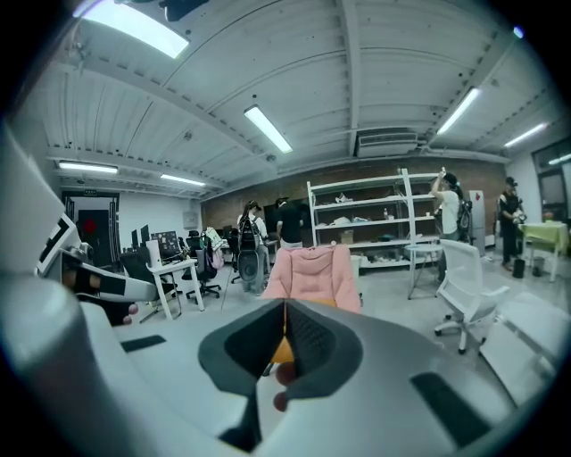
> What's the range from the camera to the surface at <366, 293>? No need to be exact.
I'd estimate 68 inches.
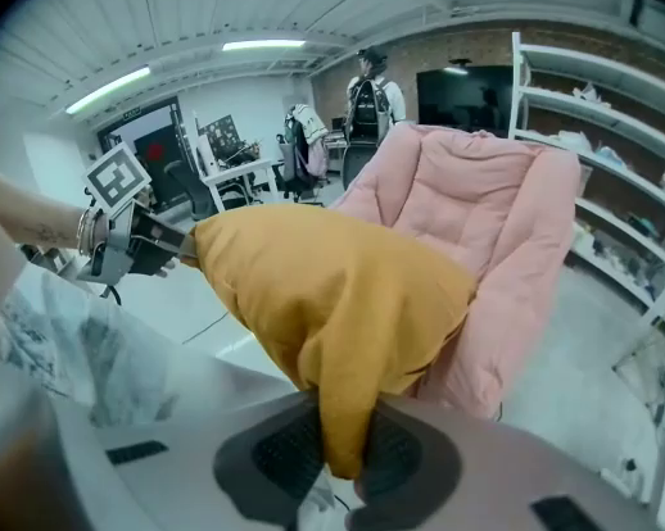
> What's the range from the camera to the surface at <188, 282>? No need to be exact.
I'd estimate 64 inches.
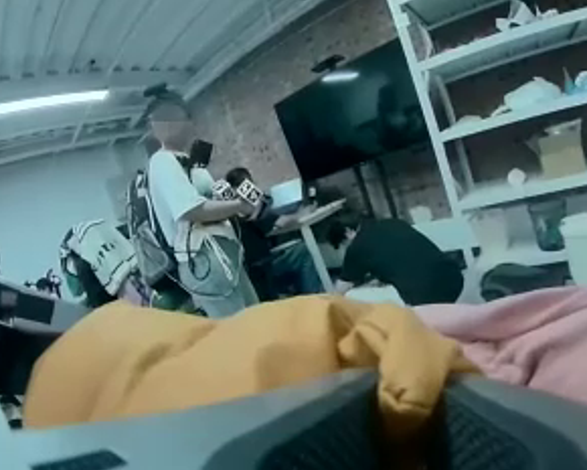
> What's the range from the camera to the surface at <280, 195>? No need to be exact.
I'd estimate 113 inches.
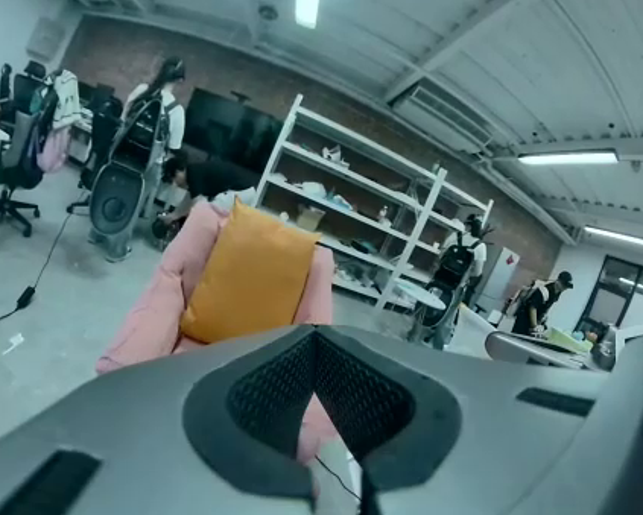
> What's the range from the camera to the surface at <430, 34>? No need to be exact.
I'd estimate 54 inches.
